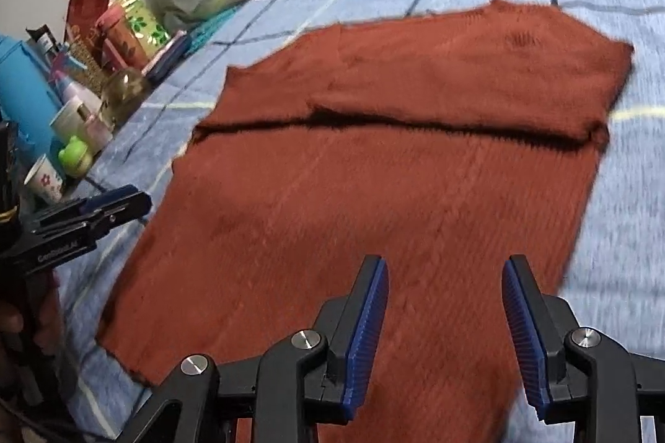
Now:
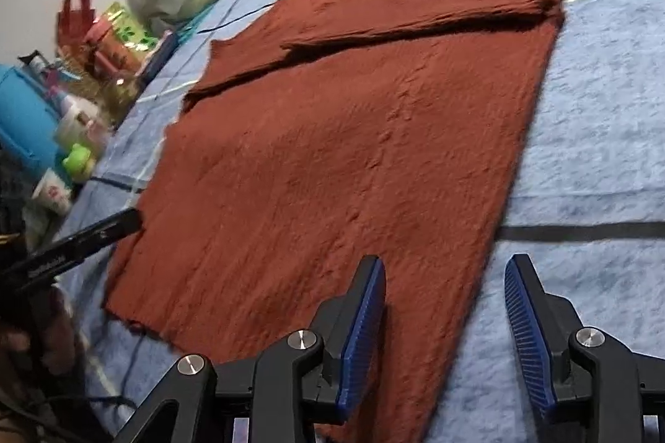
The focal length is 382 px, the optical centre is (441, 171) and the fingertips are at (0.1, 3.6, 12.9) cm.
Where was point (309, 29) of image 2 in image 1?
[339, 88]
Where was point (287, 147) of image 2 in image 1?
[317, 238]
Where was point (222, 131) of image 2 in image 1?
[240, 191]
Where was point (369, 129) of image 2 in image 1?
[406, 240]
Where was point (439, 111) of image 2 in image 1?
[480, 238]
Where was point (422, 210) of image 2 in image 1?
[458, 343]
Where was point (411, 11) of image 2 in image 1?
[453, 100]
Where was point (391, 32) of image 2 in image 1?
[430, 122]
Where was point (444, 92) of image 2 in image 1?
[486, 215]
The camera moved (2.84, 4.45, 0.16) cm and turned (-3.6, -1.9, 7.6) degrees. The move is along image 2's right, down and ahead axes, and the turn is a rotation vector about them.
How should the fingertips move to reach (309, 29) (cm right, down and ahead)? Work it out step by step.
Match in image 1: (339, 88)
Lens distortion: too large to triangulate
Depth ≈ 29.0 cm
Right of the camera ≈ -11.0 cm
Down from the camera ≈ -11.8 cm
Offset = (right, down, depth) - fingertips = (-11.0, -11.8, 29.0) - (0.1, 3.6, 12.9) = (-11.1, -15.4, 16.1) cm
Between the fingers? no
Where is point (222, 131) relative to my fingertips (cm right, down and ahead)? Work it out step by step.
Match in image 1: (240, 191)
Lens distortion: too large to triangulate
Depth ≈ 24.2 cm
Right of the camera ≈ -15.8 cm
Down from the camera ≈ -2.9 cm
Offset = (right, down, depth) - fingertips = (-15.8, -2.9, 24.2) - (0.1, 3.6, 12.9) = (-15.9, -6.5, 11.3) cm
Between the fingers? no
